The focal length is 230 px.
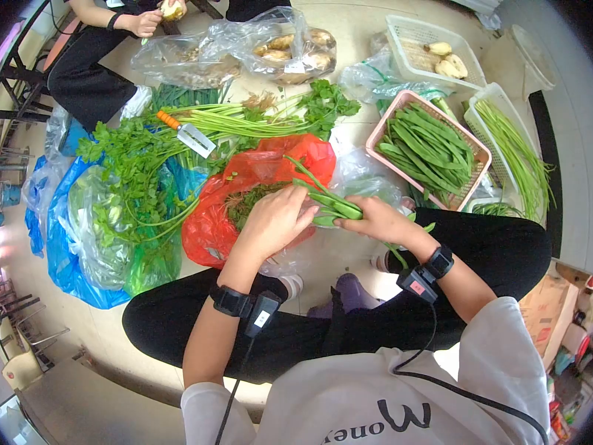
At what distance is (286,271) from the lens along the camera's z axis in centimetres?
47.4

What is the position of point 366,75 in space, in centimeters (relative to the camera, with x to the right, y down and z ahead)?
(21.6, -45.7, 57.6)

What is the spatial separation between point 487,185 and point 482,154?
0.503ft

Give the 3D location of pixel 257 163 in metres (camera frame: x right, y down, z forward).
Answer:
(-0.094, -0.143, 0.531)

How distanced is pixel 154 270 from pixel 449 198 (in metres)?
0.871

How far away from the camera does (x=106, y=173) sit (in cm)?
43.6

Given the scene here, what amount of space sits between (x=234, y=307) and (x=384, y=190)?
410 millimetres

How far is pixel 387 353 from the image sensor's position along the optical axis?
0.960 feet

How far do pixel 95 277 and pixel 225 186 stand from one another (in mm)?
512

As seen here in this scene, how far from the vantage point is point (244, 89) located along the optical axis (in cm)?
67.3

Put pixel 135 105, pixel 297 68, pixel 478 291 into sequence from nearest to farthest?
pixel 478 291, pixel 297 68, pixel 135 105

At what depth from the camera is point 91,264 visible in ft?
1.523

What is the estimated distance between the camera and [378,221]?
0.323 metres

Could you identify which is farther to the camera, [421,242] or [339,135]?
[339,135]

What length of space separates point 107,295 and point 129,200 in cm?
37.3

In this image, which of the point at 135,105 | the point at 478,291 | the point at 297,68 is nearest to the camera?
the point at 478,291

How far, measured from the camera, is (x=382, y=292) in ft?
2.275

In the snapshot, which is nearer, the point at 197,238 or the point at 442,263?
the point at 442,263

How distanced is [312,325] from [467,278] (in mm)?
282

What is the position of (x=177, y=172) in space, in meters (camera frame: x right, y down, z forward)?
(-0.377, -0.163, 0.646)

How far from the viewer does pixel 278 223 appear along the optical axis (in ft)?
1.010

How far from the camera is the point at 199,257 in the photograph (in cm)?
53.5

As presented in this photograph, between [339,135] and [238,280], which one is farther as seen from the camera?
[339,135]
